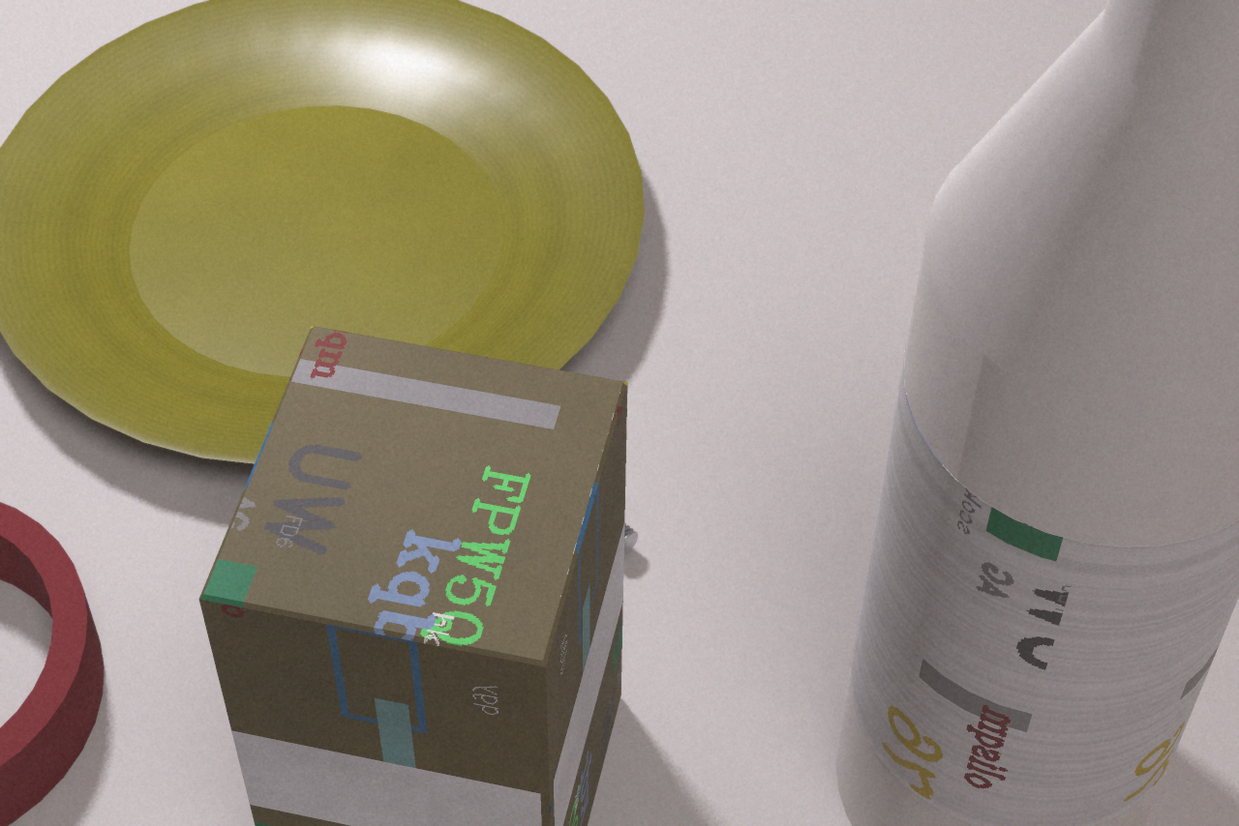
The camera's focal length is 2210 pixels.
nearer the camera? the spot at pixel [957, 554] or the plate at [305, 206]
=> The spot at pixel [957, 554] is in front.
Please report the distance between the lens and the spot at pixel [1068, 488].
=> 39 centimeters.
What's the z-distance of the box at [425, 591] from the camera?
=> 42 centimeters.
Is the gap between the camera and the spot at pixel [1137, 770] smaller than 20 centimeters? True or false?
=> false
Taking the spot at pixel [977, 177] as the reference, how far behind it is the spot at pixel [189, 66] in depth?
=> Estimated 29 centimeters.
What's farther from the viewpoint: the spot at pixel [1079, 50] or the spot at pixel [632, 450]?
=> I'd go with the spot at pixel [632, 450].
